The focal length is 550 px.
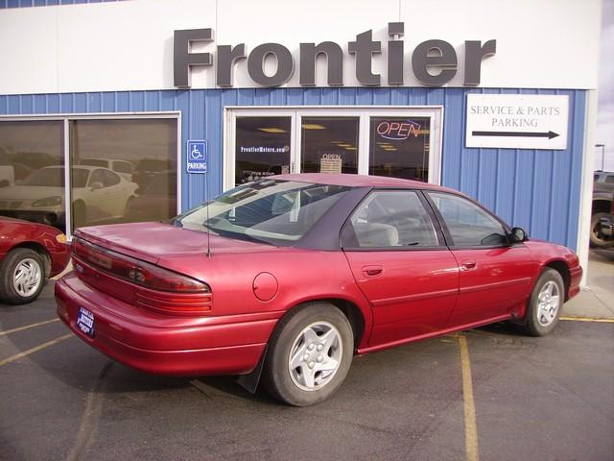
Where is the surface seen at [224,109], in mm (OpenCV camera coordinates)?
(-1286, -1881, 8523)

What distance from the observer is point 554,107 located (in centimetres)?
780

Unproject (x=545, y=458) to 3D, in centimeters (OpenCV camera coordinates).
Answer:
(129, 123, 297)

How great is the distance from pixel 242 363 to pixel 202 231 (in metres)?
1.06

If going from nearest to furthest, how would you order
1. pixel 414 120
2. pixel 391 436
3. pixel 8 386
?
pixel 391 436, pixel 8 386, pixel 414 120

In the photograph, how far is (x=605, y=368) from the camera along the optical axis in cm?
447

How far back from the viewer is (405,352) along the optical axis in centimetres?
461

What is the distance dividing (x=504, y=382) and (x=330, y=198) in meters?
1.87

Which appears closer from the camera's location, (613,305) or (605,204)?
(613,305)

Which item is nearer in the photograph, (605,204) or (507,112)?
(507,112)

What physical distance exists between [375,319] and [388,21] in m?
5.69

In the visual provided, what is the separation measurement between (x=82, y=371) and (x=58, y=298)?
0.59m

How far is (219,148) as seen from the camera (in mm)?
8586

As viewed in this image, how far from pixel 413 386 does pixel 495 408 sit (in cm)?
57

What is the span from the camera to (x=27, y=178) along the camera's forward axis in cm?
991

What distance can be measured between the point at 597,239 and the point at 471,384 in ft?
33.7

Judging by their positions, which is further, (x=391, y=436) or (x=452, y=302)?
(x=452, y=302)

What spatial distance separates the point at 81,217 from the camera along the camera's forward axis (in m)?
9.60

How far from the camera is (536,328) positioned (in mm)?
5156

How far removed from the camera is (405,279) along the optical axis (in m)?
3.79

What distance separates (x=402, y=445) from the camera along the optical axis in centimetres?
306

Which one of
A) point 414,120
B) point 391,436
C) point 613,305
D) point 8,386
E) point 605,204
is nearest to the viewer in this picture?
point 391,436

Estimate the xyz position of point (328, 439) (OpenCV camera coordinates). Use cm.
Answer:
(12, 117, 308)
